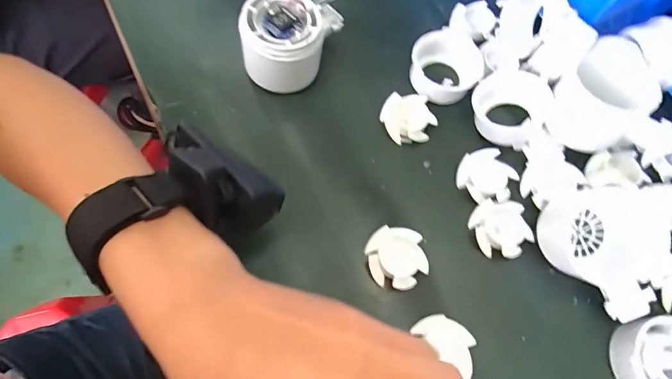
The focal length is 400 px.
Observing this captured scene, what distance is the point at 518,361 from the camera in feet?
0.913

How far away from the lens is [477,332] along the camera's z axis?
0.949ft

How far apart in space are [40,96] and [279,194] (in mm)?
147

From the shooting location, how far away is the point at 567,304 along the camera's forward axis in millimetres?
274

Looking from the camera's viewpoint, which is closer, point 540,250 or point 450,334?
point 450,334

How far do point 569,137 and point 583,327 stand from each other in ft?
0.447

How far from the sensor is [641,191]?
0.290 m

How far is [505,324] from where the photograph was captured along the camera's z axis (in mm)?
285

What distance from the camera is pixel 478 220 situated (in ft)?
0.933

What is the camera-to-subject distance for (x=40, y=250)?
951mm

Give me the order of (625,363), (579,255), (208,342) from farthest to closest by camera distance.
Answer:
(579,255) → (625,363) → (208,342)

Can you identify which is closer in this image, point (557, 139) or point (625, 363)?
point (625, 363)

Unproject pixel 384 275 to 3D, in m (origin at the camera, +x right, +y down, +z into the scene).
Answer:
(0.032, 0.057, 0.263)

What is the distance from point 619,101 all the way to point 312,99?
21.4 centimetres

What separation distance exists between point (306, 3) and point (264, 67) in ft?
0.178

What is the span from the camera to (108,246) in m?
0.171

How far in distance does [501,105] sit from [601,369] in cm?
19.9

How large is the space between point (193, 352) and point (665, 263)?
31.0cm

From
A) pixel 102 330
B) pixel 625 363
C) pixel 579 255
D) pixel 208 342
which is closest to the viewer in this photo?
pixel 208 342

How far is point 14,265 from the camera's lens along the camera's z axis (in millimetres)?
946

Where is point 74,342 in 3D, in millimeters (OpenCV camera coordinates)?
(-267, 156, 404)

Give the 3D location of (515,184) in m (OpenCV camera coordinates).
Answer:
(0.133, -0.004, 0.294)
